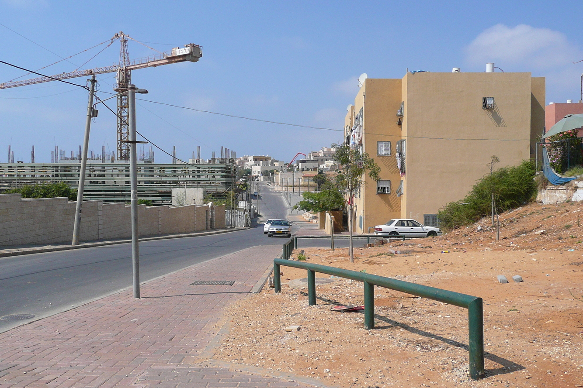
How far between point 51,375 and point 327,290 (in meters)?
5.33

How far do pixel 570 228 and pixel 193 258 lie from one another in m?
14.0

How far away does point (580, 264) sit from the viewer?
11347mm

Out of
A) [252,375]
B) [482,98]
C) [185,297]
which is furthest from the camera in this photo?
[482,98]

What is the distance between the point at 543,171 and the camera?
2471 centimetres

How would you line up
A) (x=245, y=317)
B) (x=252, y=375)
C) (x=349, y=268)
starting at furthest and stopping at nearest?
(x=349, y=268)
(x=245, y=317)
(x=252, y=375)

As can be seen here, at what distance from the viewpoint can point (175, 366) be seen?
5380mm

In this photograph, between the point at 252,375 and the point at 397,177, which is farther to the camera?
the point at 397,177

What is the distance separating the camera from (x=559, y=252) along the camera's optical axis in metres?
13.5

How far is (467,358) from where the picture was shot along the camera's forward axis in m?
4.99

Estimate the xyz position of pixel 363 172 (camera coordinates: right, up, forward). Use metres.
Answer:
(2.76, 0.84, 18.36)

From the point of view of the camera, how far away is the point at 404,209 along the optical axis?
127 feet

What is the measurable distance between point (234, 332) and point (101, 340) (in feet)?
5.82

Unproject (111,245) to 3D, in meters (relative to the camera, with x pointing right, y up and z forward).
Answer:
(-9.89, -2.82, 26.33)

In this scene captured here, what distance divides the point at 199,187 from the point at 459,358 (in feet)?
250

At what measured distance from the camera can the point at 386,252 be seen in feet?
63.9

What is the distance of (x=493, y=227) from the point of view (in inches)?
903

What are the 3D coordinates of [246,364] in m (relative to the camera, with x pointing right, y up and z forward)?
(-0.51, -1.91, 5.39)

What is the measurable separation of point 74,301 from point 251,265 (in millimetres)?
6411

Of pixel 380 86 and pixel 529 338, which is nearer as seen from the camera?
pixel 529 338

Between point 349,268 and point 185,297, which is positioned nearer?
point 185,297

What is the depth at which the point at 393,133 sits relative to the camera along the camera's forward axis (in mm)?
40388

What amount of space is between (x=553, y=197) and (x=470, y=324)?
21.5 meters
